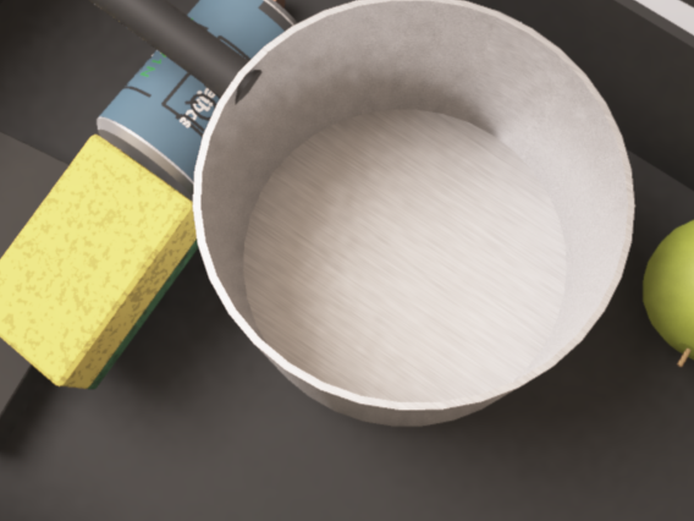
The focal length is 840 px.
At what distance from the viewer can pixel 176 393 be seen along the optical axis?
18.60 inches

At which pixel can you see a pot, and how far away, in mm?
(401, 197), 497 mm

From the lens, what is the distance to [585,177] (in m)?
0.43

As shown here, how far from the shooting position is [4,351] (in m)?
0.46

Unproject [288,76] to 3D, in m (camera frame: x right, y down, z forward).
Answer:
(-0.029, -0.094, 0.433)

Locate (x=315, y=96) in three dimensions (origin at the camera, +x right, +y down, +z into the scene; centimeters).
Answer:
(-1.7, -9.1, 46.9)

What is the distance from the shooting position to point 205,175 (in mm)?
392

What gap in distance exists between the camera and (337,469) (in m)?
0.46

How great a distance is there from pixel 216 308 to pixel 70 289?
0.09 m

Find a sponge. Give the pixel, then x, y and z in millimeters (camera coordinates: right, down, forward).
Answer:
[89, 266], at (-125, 3, 419)

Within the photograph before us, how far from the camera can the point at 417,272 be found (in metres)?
0.48

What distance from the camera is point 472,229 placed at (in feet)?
1.61

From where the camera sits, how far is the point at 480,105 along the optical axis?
1.588 feet

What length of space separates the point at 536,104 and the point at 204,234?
19.1 cm
